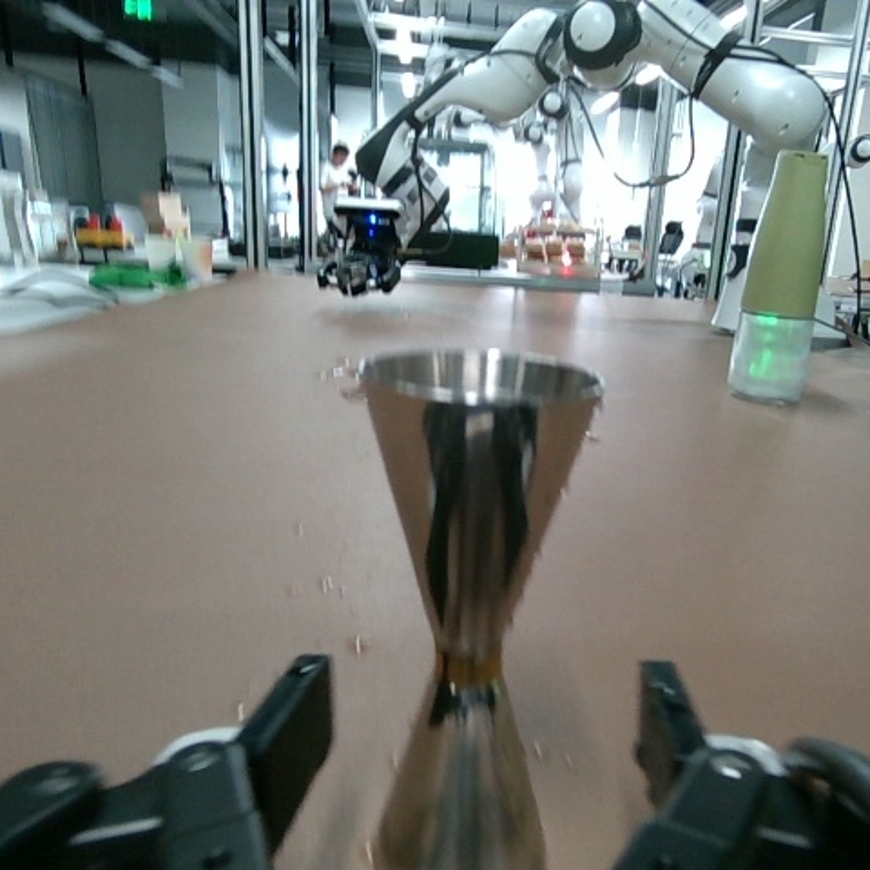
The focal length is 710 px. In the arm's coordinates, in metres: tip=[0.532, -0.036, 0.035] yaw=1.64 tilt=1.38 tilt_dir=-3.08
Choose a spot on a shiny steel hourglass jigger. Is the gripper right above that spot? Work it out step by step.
Shiny steel hourglass jigger: pixel (472, 600)
Spot straight below the gripper: (485, 708)
Gap right in the image ≈ -0.003 m
Gap up in the image ≈ -0.022 m, ignoring height (the point only appears above the landing spot because of the viewpoint)
Image right, in the arm's axes = (cos(yaw), sin(yaw)) = (cos(1.64), sin(1.64)) = (-0.069, 0.998)
Image up, in the arm's axes = (-sin(yaw), cos(yaw)) = (-0.998, -0.069)
Move = gap right × image right + gap up × image up = -0.003 × (-0.069, 0.998) + (-0.022) × (-0.998, -0.069) = (0.022, -0.001) m
Target = tip + move = (0.532, -0.036) + (0.022, -0.001) = (0.554, -0.037) m
Length of the move = √(0.022² + (-0.001)²) = 0.022 m
Lined up (within 0.02 m)? 0.022 ≥ 0.02, so no
